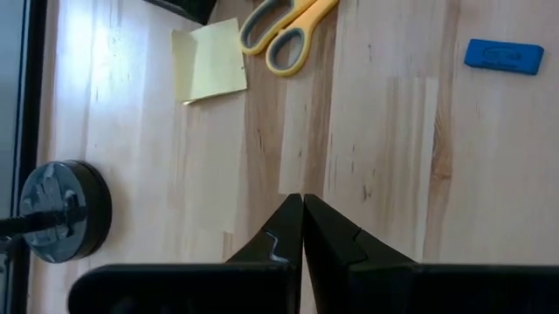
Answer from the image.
Query: Grasp planning: width of the blue block?
[a] 2.8 inches
[b] 1.5 inches
[c] 0.8 inches
[d] 5.2 inches
Result: c
Query: please estimate depth for the blue block
[a] 38.3 inches
[b] 17.8 inches
[c] 3.9 inches
[d] 8.3 inches
Result: d
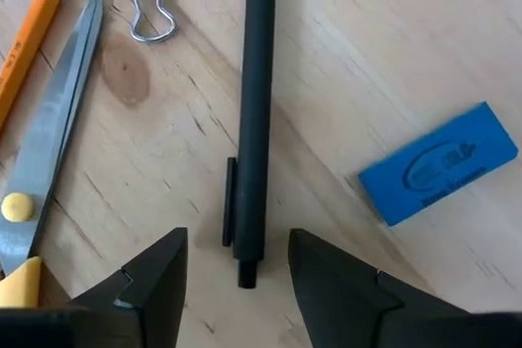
Query: Grasp planning: width of the small blue block?
Result: 0.8 inches
Query: please estimate depth for the small blue block
[a] 6.2 inches
[b] 4.0 inches
[c] 9.6 inches
Result: b
